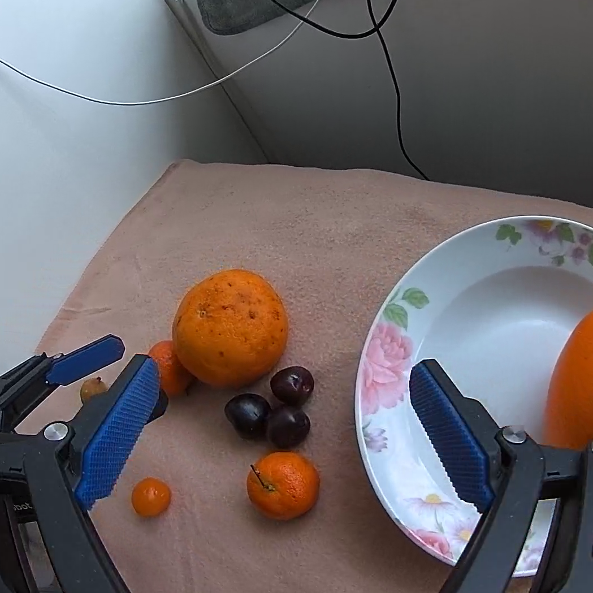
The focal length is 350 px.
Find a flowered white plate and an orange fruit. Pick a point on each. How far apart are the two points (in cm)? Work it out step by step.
Flowered white plate: at (492, 303), depth ≈ 16.5 cm
Orange fruit: at (230, 324), depth ≈ 18.9 cm
Difference across the image ≈ 14.3 cm
Depth difference = 18.9 − 16.5 = 2.4 cm
Distance = √(difference across the image² + depth difference²) = √(14.3² + 2.4²) = 14.5 cm
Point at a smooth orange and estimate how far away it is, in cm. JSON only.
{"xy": [284, 482], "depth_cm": 14.4}
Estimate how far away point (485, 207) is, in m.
0.210
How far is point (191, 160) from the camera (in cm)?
46.8
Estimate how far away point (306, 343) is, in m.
0.215
